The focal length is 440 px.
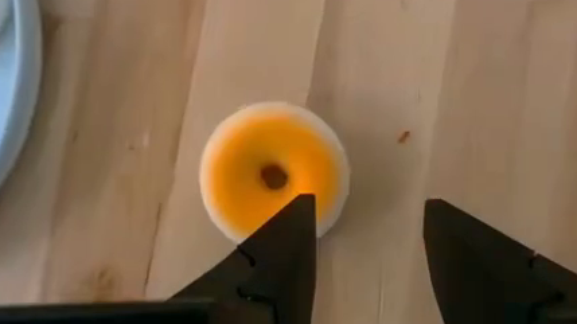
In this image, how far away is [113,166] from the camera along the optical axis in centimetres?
17.7

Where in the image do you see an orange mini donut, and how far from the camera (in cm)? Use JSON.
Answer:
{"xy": [275, 171], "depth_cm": 15.1}

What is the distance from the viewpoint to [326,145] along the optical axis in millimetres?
146

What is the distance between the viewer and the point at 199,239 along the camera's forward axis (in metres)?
0.172

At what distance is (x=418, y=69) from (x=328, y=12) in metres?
0.041

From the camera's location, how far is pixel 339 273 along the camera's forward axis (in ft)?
0.538

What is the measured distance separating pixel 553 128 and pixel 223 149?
0.120m

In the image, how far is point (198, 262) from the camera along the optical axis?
0.172m

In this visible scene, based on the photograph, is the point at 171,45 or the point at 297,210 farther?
the point at 171,45

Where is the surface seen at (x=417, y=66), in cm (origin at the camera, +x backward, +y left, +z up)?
(-16.0, -4.9, 3.6)

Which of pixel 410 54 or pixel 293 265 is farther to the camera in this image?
pixel 410 54

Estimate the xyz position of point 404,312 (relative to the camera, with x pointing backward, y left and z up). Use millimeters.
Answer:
(-161, -43, -56)

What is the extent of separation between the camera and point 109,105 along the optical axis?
0.177 m

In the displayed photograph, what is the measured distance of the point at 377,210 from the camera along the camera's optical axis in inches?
6.38

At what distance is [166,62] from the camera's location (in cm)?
17.4

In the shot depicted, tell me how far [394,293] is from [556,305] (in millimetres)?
109

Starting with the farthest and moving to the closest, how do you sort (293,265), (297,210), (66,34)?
1. (66,34)
2. (297,210)
3. (293,265)

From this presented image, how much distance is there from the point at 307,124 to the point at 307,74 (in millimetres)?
29
